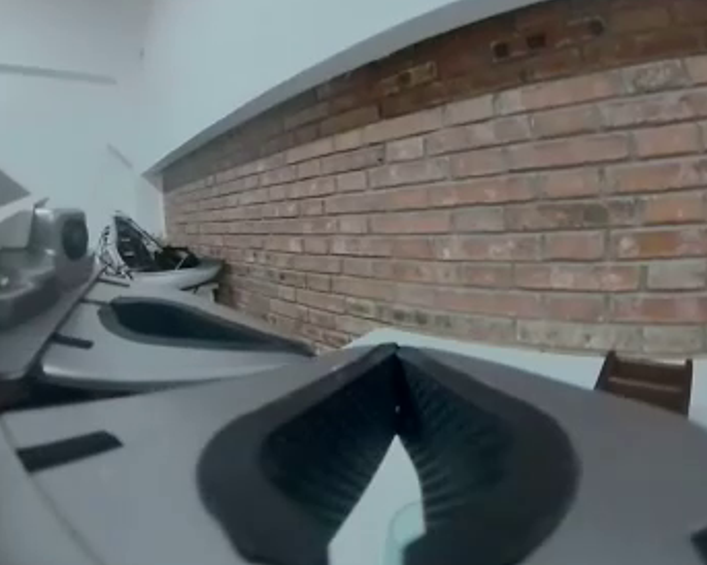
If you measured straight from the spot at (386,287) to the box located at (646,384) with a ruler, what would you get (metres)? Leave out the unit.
0.607
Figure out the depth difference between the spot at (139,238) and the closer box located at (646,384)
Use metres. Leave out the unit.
1.316
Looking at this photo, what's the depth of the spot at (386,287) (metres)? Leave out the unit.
0.807
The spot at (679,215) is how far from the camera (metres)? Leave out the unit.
0.342
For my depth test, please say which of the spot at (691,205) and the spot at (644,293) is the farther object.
spot at (644,293)
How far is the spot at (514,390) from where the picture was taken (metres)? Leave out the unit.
0.075
